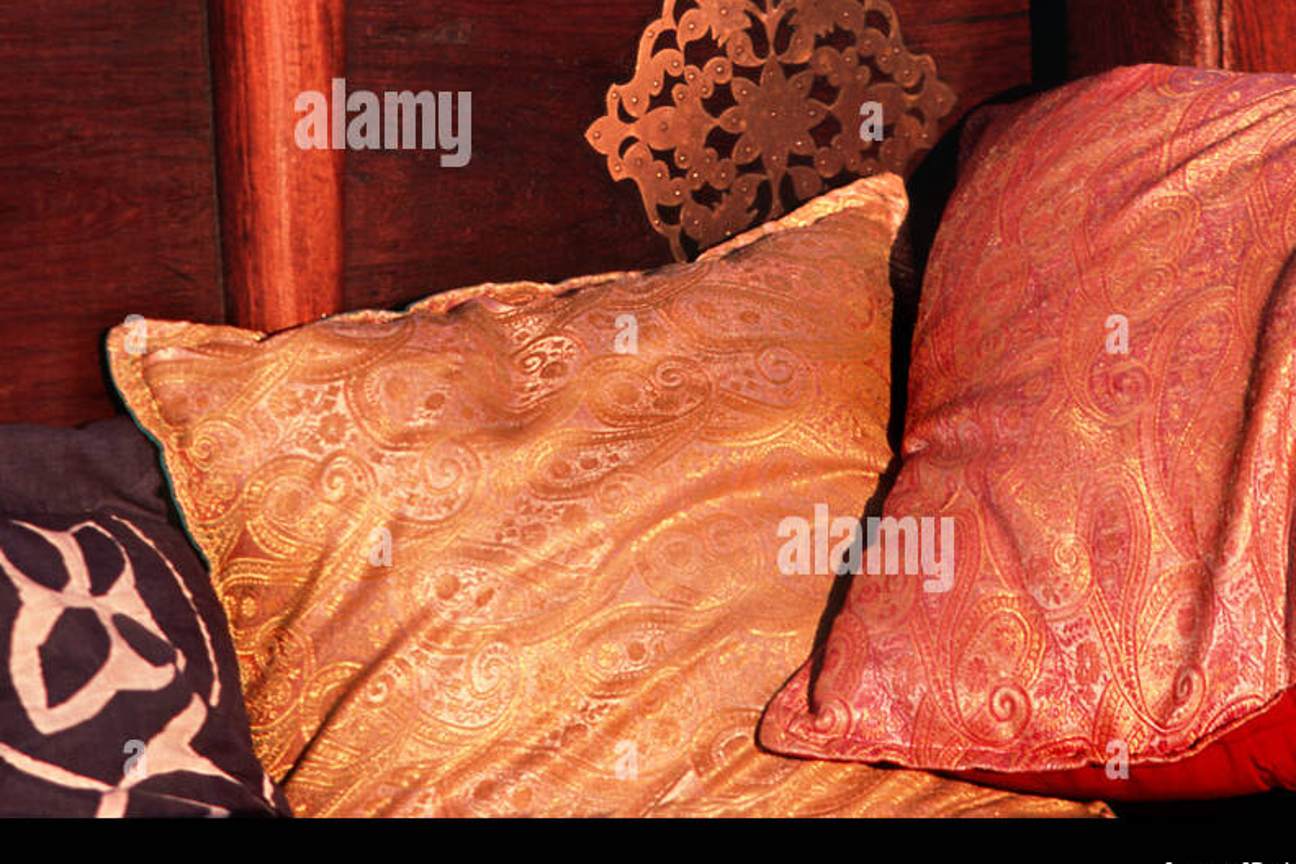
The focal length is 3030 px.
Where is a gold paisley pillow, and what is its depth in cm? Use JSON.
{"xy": [544, 526], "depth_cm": 161.0}
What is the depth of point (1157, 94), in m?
1.699
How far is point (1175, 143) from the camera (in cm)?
165.5
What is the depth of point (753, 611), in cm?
160.5
